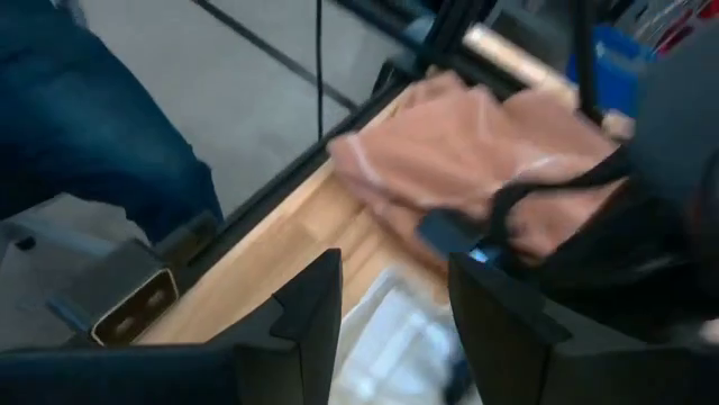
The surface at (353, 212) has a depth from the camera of 30 centimeters.
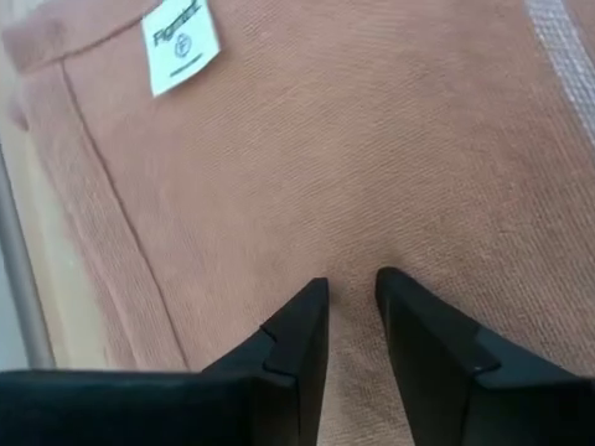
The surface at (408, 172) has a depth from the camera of 10 centimeters.
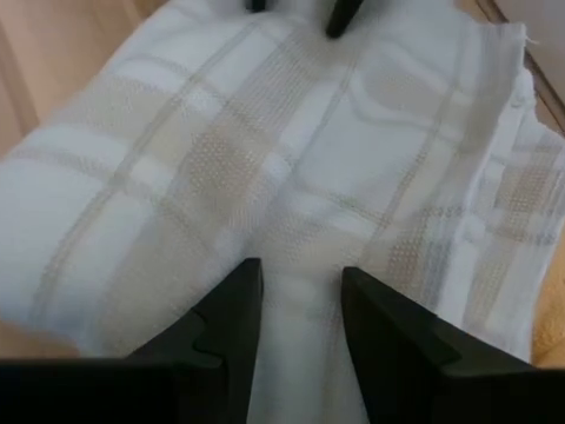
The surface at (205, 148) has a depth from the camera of 11 centimeters.
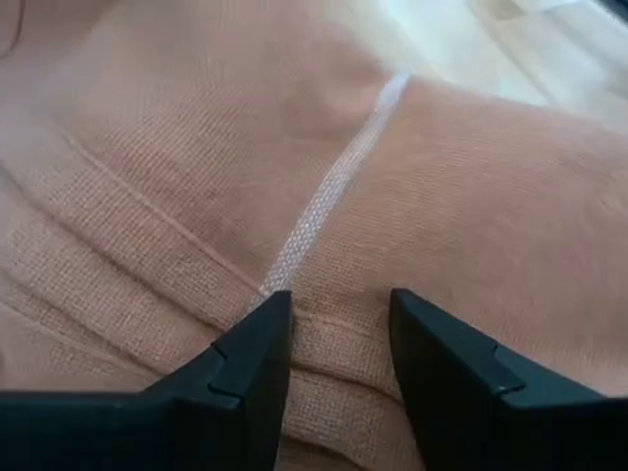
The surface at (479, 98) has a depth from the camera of 15 centimeters.
